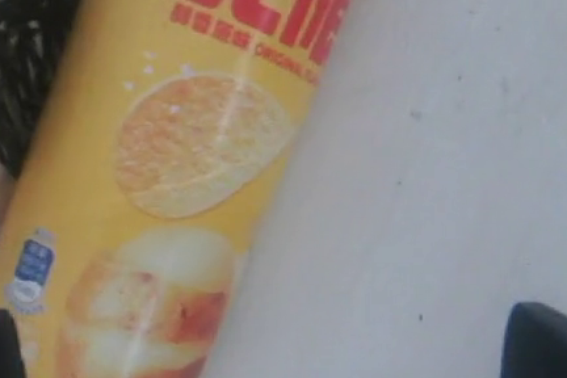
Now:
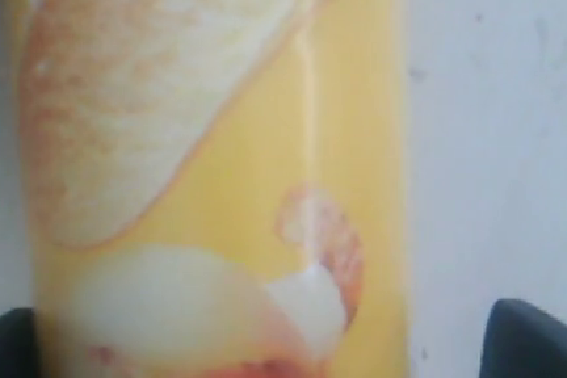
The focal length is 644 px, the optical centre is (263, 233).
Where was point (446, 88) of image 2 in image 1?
[432, 134]
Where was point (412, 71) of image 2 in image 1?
[408, 121]
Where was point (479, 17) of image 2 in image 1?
[457, 85]
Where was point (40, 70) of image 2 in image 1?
[168, 124]
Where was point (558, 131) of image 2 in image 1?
[513, 166]
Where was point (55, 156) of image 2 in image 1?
[174, 173]
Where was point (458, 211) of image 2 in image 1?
[440, 222]
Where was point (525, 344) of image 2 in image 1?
on the gripper
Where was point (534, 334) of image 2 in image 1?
on the gripper
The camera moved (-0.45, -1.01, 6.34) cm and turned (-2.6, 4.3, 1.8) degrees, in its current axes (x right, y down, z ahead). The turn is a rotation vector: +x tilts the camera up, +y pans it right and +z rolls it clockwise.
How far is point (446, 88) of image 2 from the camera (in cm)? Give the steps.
Same point in image 1: (432, 134)
Lens distortion: small
With the camera's turn undone = (432, 134) rotated by (2.6, -4.3, -1.8) degrees = (379, 101)
Parallax in x = 379 - 446 = -67 px
Pixels from centre = 379 - 263 = 116 px
Depth = (focal length × move right - pixels from centre × move ahead) / parallax = (644 × (-0.45) - 116 × 6.34) / (-67) = (-289.8 - 735.44) / (-67) = -1025.24 / (-67) = 15.3 cm
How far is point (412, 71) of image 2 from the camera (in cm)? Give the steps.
Same point in image 1: (408, 121)
Lens distortion: small
With the camera's turn undone = (408, 121) rotated by (2.6, -4.3, -1.8) degrees = (355, 89)
Parallax in x = 355 - 412 = -57 px
Pixels from centre = 355 - 263 = 92 px
Depth = (focal length × move right - pixels from centre × move ahead) / parallax = (644 × (-0.45) - 92 × 6.34) / (-57) = (-289.8 - 583.28) / (-57) = -873.08 / (-57) = 15.3 cm
